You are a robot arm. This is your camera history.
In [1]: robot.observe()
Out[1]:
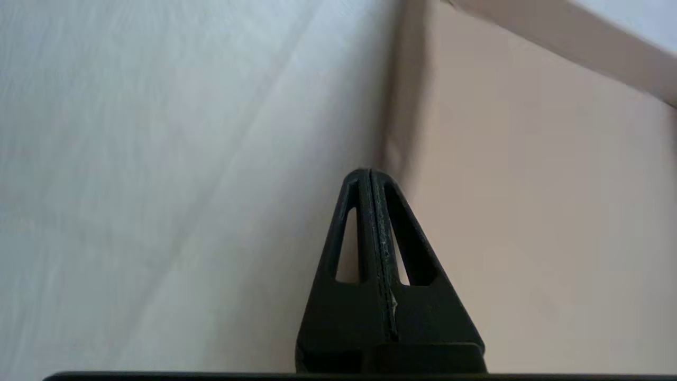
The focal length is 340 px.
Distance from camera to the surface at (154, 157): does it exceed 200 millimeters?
yes
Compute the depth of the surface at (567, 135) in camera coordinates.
285 millimeters
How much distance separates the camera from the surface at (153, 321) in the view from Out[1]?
280 millimeters
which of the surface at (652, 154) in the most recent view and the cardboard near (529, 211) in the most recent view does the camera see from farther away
the surface at (652, 154) in the most recent view
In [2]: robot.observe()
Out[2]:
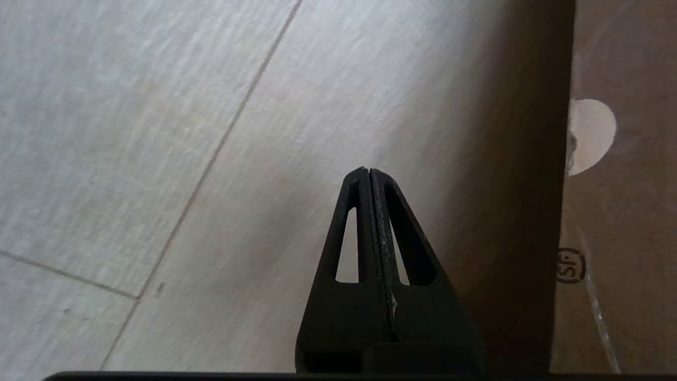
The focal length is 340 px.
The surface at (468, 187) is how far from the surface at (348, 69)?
107 millimeters
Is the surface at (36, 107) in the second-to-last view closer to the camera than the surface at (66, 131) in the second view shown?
no
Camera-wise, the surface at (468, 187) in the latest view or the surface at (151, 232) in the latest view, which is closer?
the surface at (151, 232) in the latest view
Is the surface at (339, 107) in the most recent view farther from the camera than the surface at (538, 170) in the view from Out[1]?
no
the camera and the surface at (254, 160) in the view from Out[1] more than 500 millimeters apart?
no
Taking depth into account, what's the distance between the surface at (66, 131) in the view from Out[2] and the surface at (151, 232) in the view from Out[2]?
61 millimeters
